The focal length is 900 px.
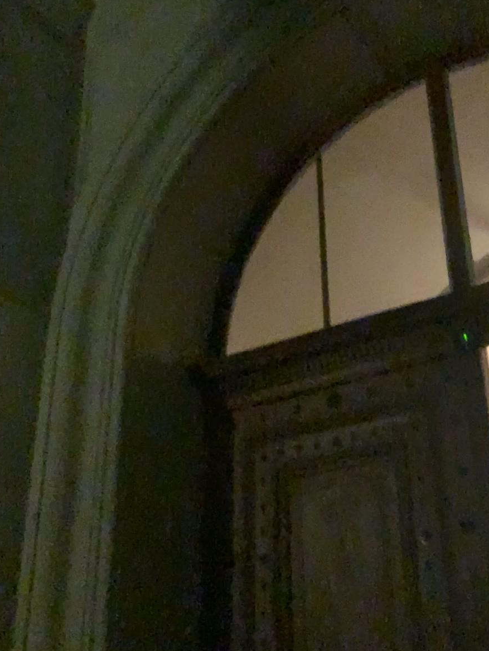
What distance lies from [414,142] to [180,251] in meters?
1.47

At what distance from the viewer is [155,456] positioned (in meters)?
3.72

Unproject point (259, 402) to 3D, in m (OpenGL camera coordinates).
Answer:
(0.07, -0.33, -3.86)

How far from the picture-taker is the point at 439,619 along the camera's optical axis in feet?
10.2

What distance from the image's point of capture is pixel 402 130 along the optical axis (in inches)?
181

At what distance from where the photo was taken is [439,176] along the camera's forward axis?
3724 mm

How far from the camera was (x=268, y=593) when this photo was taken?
140 inches

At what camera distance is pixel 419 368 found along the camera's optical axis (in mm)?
3468

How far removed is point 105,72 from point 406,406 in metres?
2.17

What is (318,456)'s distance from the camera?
12.0 feet

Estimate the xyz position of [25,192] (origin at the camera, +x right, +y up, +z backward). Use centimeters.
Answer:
(-96, 58, -397)

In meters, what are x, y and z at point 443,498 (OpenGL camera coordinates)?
(0.72, -0.63, -3.25)

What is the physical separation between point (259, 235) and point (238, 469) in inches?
53.1

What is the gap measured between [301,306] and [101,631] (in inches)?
85.3

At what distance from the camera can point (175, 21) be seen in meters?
4.16

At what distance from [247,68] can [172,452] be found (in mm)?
1682

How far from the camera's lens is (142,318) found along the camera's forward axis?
382 cm
